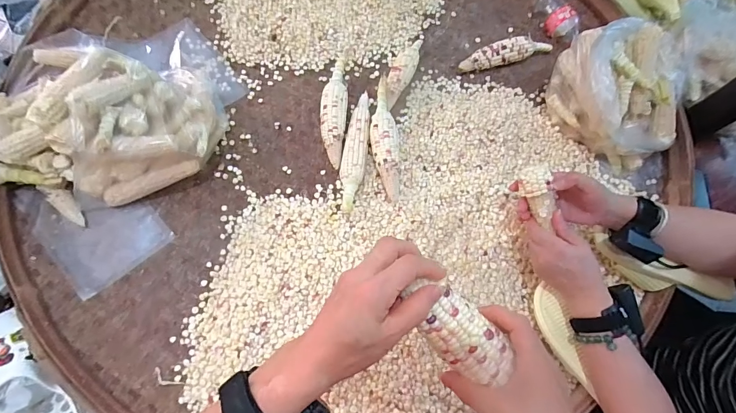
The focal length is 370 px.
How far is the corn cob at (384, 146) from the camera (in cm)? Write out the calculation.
Edge pixels: (383, 75), (394, 202)
True size ≈ 23.9 cm
Size in pixels = sqrt((394 - 383)^2 + (202 - 75)^2) = 127 px
Depth = focal length * true size / size in pixels = 370 * 23.9 / 127 = 69.6 cm
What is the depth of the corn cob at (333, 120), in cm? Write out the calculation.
Edge pixels: (340, 57), (332, 166)
True size ≈ 21.0 cm
Size in pixels = sqrt((340 - 332)^2 + (166 - 57)^2) = 109 px
Depth = focal length * true size / size in pixels = 370 * 21.0 / 109 = 71.3 cm
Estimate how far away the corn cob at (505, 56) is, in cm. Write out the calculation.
Edge pixels: (458, 70), (551, 44)
True size ≈ 20.8 cm
Size in pixels = sqrt((551 - 458)^2 + (70 - 44)^2) = 97 px
Depth = focal length * true size / size in pixels = 370 * 20.8 / 97 = 79.3 cm
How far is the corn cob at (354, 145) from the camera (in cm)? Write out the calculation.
Edge pixels: (362, 94), (346, 212)
True size ≈ 22.1 cm
Size in pixels = sqrt((362 - 346)^2 + (212 - 94)^2) = 119 px
Depth = focal length * true size / size in pixels = 370 * 22.1 / 119 = 68.7 cm
